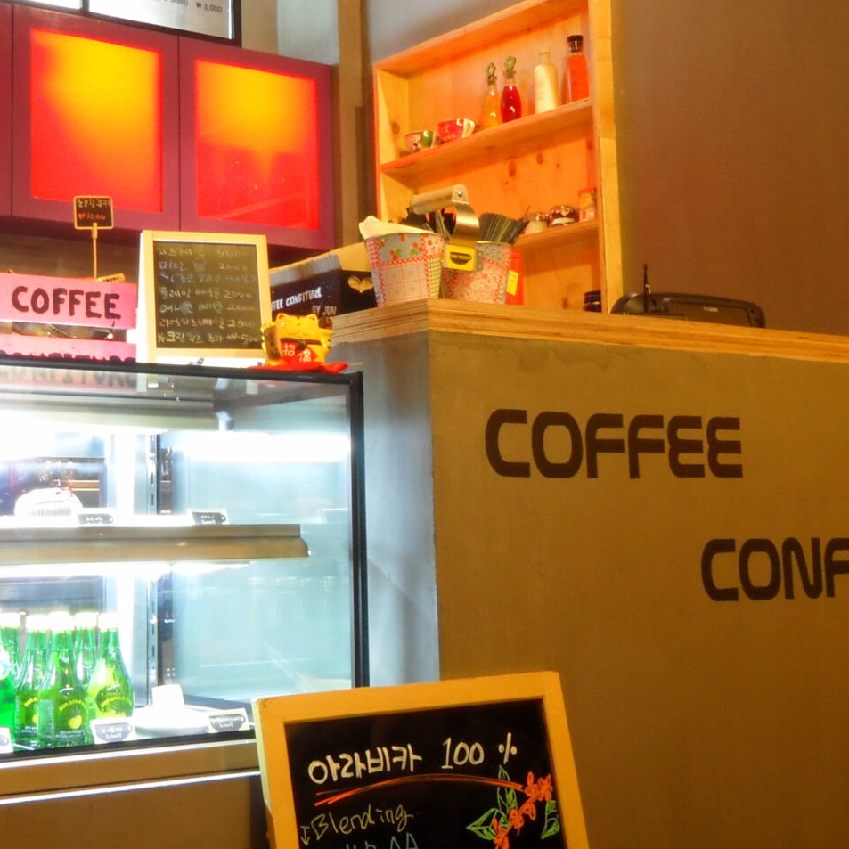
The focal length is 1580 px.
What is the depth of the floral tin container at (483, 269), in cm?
234.8
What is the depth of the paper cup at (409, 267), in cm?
221.8
